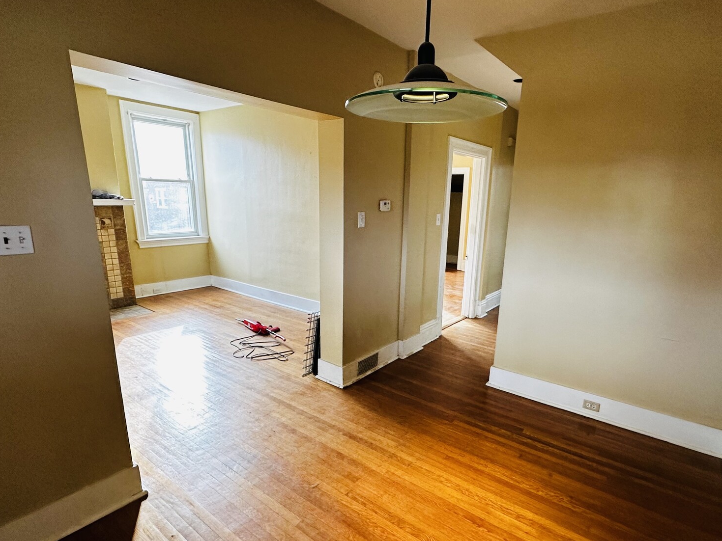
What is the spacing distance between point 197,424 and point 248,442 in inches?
17.5

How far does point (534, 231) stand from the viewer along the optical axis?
2.81m

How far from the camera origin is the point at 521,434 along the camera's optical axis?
8.18ft

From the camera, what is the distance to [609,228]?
2.51 meters

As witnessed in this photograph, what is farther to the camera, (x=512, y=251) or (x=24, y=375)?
(x=512, y=251)

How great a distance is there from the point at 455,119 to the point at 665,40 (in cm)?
179

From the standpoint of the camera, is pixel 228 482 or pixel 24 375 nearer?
pixel 24 375

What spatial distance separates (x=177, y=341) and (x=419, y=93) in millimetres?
3711

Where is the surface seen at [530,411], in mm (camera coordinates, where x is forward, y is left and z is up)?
(2775, -1275, -1067)

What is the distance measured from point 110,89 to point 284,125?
206 centimetres

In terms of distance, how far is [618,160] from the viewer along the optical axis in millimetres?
2447

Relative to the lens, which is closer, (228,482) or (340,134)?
(228,482)

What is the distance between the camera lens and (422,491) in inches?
78.2

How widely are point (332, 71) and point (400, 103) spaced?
5.32 feet

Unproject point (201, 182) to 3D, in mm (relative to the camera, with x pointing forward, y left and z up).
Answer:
(6310, 2437, 1322)

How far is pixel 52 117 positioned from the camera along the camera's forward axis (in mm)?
1639

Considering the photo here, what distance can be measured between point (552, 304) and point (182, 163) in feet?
18.3

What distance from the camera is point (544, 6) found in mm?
2395

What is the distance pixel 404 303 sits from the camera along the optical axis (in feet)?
12.1

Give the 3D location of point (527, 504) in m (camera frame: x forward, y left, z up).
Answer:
(1.89, -0.87, -1.22)

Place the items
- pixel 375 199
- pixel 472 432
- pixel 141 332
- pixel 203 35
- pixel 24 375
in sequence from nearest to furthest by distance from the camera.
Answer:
1. pixel 24 375
2. pixel 203 35
3. pixel 472 432
4. pixel 375 199
5. pixel 141 332

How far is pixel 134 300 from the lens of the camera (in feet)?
18.0

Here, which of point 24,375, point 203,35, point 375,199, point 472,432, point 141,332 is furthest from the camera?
point 141,332
